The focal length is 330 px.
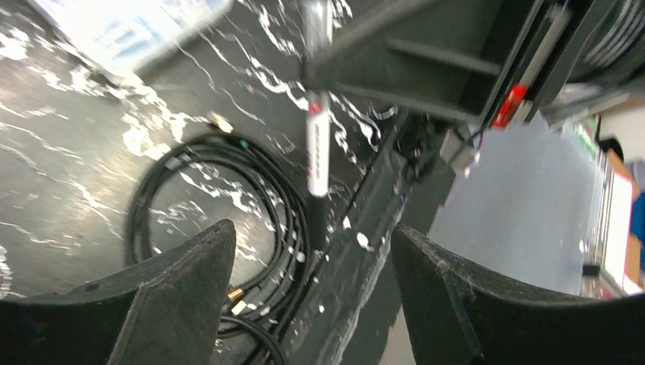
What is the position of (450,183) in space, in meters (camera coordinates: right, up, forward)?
(0.195, 0.003, 0.478)

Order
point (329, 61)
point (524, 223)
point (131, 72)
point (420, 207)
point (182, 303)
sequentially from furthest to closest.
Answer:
point (524, 223) > point (420, 207) > point (131, 72) > point (329, 61) > point (182, 303)

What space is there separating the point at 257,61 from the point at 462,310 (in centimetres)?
33.8

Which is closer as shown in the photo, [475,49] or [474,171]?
[475,49]

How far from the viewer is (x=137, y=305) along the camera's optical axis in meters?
0.066

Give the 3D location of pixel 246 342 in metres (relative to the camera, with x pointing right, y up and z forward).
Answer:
(-0.064, -0.143, 0.298)

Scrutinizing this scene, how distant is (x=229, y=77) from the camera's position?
335 millimetres

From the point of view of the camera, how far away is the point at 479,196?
507 millimetres

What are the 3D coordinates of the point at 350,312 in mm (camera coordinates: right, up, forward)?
(37, -138, 358)

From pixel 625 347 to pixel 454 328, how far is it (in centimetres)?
4.2

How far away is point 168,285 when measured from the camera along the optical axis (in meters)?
0.080

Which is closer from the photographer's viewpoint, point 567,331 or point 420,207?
point 567,331

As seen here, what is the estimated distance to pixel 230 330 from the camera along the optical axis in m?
0.292

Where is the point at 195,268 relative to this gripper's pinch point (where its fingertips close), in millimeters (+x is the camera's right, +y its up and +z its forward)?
(-34, -7, -52)

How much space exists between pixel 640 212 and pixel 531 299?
2.169 metres

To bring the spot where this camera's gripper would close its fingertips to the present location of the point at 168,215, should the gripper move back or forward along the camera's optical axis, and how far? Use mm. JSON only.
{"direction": "forward", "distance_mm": 135}

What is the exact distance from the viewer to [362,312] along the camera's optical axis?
14.36 inches

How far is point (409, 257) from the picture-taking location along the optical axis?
11.7 cm

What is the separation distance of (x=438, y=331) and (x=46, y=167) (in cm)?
29.1

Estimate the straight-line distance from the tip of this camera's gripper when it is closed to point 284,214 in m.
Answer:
0.192

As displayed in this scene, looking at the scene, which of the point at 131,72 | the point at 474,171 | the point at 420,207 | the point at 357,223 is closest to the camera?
the point at 131,72

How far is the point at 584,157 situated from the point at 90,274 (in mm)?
911

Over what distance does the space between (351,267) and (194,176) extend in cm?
19.4

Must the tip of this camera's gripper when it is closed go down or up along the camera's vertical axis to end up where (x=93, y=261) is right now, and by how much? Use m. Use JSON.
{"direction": "down", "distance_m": 0.041}

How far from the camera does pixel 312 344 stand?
1.083ft

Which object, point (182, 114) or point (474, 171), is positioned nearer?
point (182, 114)

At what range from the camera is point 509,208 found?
21.39 inches
